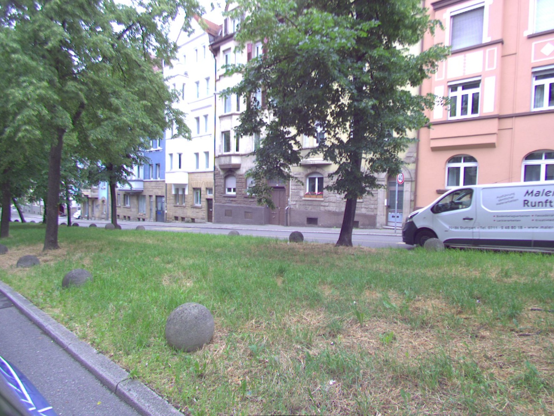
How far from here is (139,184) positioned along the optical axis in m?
39.7

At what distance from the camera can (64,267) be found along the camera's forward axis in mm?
8046

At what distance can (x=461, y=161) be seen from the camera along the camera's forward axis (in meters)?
20.0

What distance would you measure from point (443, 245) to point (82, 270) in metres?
8.25

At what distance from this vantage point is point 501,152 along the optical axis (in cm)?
1497

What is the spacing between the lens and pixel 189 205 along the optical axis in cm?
3316

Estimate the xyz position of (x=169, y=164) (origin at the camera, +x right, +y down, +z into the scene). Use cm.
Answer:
(-1047, -415, 3413)

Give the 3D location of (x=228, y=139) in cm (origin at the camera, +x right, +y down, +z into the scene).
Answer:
(-426, -589, 3080)

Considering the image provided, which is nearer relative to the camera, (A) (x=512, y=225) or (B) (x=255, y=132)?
(B) (x=255, y=132)

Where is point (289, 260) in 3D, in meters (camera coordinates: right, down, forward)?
(0.27, 1.11, 7.48)

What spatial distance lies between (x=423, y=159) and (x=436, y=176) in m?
1.07

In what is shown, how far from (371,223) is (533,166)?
7.97 meters

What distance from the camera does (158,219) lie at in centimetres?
3797

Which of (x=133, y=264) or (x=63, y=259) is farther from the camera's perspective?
(x=63, y=259)

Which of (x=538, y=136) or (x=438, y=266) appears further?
(x=538, y=136)

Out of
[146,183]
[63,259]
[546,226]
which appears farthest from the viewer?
[146,183]

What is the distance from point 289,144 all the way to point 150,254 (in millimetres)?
4396

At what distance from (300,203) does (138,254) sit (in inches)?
586

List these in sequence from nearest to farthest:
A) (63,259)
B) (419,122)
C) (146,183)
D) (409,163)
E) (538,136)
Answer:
(409,163), (419,122), (63,259), (538,136), (146,183)

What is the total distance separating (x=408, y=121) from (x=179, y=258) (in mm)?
5798

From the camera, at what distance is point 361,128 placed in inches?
302

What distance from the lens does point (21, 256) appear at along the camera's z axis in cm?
1085

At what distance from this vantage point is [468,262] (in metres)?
6.27
